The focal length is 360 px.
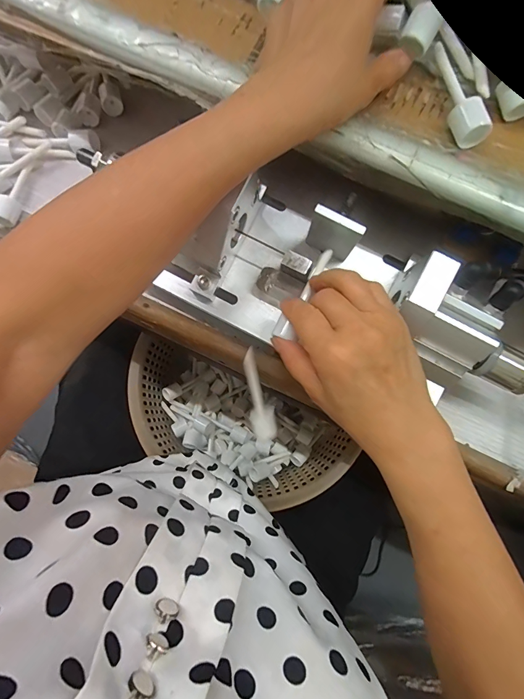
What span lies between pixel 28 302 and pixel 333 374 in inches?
6.23

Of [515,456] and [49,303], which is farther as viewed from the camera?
[515,456]

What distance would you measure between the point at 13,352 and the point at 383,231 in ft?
0.927

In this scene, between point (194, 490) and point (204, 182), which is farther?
point (194, 490)

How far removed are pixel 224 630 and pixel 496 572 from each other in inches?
6.07

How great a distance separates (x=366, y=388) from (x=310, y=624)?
134 millimetres

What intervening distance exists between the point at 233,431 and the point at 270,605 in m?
0.295

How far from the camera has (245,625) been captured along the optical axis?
18.9 centimetres

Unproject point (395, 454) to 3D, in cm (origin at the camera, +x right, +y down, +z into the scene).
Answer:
(7.7, 6.0, 20.6)

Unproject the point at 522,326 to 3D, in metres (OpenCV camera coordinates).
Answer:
(0.246, -0.022, 0.341)

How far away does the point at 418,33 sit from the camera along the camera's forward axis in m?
0.231

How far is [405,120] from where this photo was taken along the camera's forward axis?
0.820 feet

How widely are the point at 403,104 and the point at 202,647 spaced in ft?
1.113

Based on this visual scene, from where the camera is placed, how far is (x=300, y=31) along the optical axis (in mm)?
195

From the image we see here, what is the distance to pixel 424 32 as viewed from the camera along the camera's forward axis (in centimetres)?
23.1

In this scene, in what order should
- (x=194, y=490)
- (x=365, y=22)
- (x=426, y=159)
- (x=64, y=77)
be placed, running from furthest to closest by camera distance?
1. (x=64, y=77)
2. (x=194, y=490)
3. (x=426, y=159)
4. (x=365, y=22)

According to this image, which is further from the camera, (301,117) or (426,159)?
(426,159)

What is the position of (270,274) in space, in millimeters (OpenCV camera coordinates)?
(7, -60, 288)

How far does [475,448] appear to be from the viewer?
309mm

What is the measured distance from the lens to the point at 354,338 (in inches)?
7.80

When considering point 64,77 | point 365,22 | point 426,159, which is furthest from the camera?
point 64,77

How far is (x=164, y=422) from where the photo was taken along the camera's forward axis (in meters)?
0.505

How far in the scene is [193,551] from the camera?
191 mm
